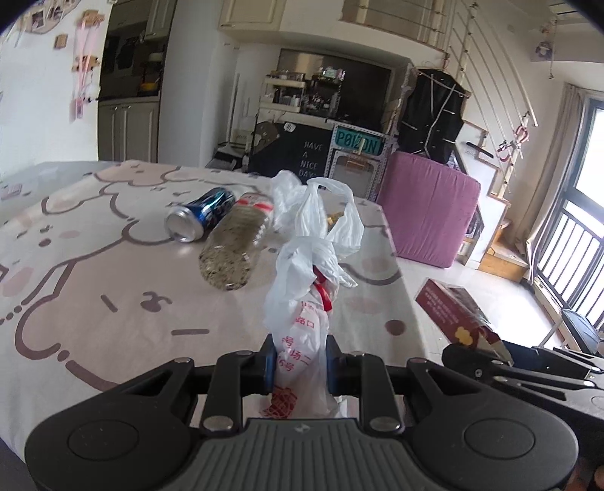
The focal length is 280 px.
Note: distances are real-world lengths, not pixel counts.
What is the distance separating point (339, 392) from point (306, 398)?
0.069ft

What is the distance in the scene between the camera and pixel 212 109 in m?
1.942

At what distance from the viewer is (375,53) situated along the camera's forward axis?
155.1 centimetres

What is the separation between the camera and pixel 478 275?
2.161 meters

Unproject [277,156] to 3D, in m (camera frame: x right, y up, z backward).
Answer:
(-0.190, 0.942, -2.097)

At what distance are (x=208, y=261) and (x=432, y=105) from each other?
6.598ft

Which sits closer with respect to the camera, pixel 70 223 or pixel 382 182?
pixel 70 223

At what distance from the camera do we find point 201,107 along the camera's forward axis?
1.819 m

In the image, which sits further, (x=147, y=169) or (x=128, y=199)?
(x=147, y=169)

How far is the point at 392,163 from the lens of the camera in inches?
69.79

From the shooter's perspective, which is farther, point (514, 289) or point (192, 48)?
point (514, 289)

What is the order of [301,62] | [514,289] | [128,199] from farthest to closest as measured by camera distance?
[514,289], [301,62], [128,199]

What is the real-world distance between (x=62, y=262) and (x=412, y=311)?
0.473 m

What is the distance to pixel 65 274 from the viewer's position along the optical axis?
270 millimetres

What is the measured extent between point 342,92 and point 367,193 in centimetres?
93.5

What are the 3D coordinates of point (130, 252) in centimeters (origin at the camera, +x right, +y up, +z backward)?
(-23.6, 3.2, -33.7)

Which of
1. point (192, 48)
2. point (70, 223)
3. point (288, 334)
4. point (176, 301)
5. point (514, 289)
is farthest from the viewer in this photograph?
point (514, 289)

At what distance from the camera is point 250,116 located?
224.3 cm

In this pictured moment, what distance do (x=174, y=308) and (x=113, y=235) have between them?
0.204 meters

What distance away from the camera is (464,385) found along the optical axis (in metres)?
0.077

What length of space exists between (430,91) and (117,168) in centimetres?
194.2

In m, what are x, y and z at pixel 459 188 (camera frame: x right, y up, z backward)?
(1.149, 0.636, -1.750)

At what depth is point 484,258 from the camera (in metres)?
2.189
